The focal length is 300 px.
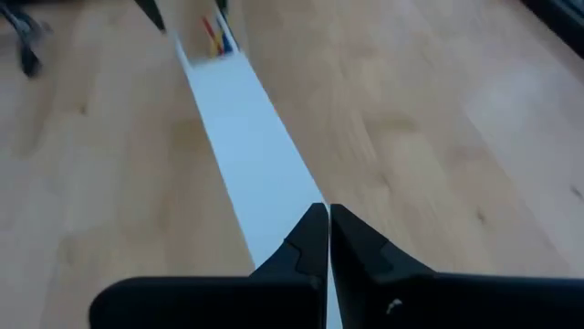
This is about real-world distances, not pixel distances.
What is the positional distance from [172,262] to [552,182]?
11.23 inches

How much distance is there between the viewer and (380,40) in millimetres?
313

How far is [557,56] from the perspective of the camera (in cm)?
27.9

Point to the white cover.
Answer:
(273, 210)

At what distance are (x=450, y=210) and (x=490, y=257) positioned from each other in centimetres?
3.8

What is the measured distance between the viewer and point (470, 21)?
0.316 metres

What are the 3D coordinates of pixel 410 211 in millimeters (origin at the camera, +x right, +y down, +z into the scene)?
(82, 32, 216)

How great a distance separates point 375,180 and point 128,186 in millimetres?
203

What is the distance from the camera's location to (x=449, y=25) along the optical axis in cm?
31.5

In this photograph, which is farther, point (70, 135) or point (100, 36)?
point (100, 36)

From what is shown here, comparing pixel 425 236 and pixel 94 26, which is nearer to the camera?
pixel 425 236

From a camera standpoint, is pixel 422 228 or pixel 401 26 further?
pixel 401 26

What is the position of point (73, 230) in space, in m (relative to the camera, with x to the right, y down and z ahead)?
(-0.176, 0.051, 0.235)

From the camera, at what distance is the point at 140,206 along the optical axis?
0.240 meters

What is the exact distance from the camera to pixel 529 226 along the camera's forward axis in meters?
0.206

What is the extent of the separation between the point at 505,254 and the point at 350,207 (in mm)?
106

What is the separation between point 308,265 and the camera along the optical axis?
0.064 metres

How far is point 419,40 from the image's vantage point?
0.307 meters
